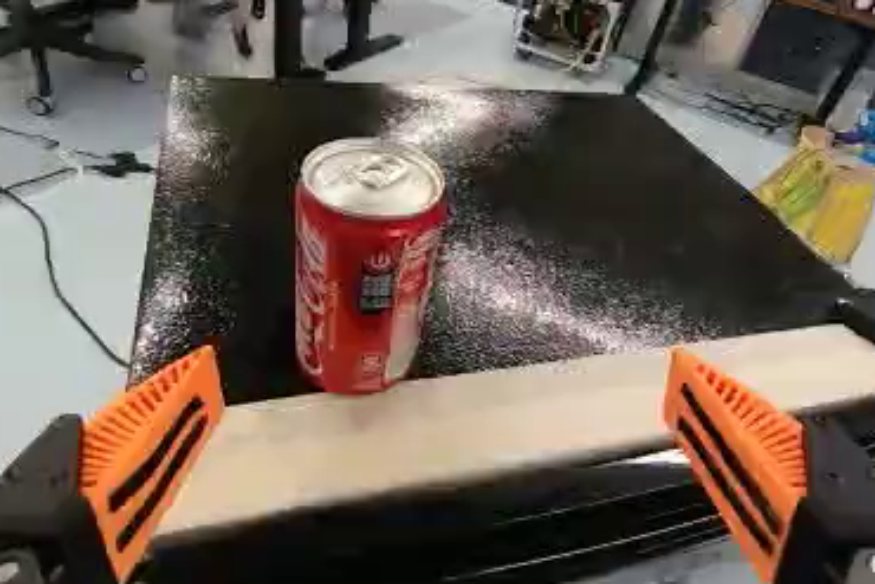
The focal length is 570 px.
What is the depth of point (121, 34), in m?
2.415
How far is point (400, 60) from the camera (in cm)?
275.6
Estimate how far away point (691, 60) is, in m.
3.319
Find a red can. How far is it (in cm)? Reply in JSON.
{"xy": [367, 211], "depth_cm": 20.1}
